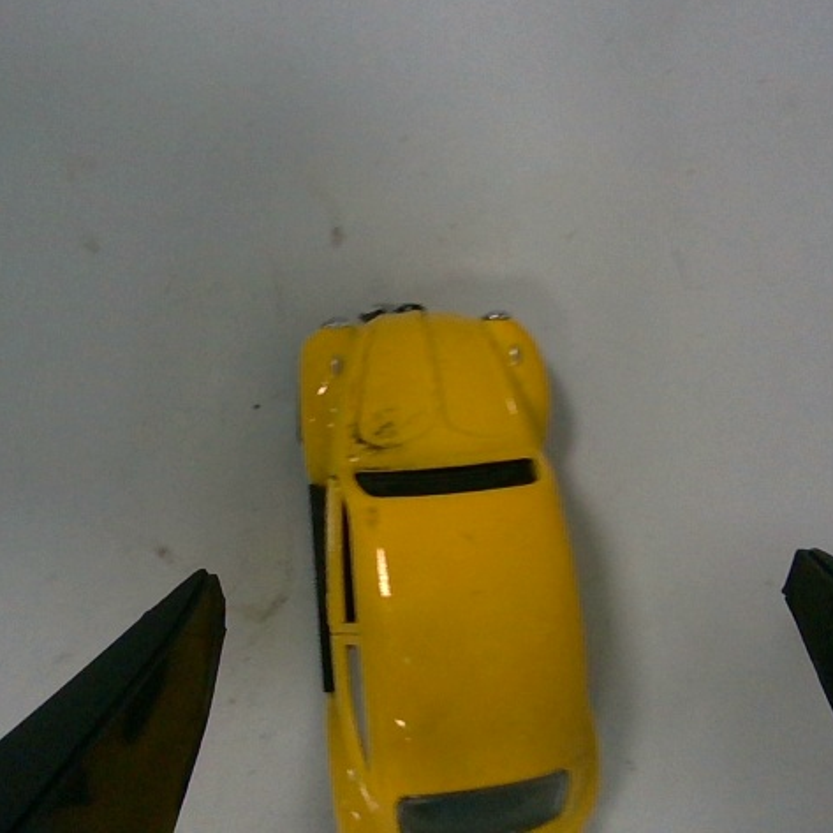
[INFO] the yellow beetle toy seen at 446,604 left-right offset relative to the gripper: 0.004 m to the left
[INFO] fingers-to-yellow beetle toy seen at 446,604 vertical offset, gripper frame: 0.004 m down
